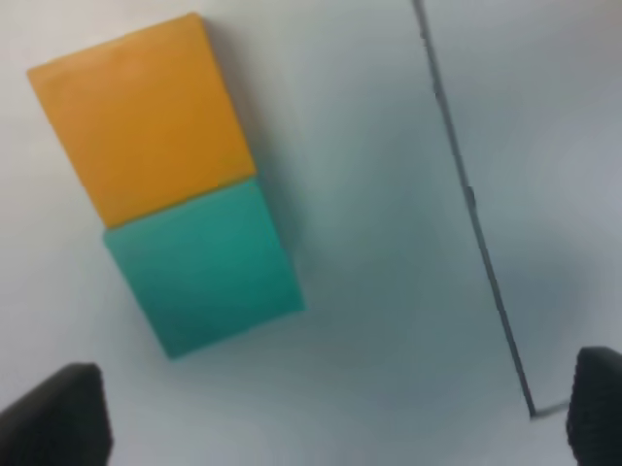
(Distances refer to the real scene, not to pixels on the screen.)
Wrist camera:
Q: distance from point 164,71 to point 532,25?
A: 4.5 inches
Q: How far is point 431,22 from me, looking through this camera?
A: 7.0 inches
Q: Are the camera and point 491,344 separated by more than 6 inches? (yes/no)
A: Yes
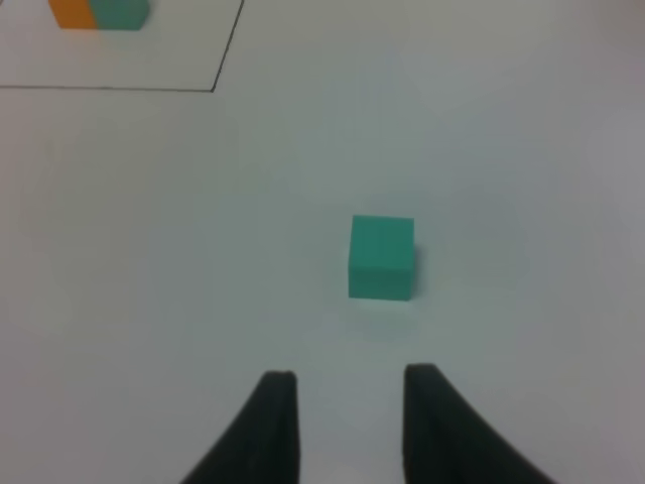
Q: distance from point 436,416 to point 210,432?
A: 11.1 inches
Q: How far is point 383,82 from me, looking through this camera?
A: 21.1 inches
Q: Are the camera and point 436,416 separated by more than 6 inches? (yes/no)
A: No
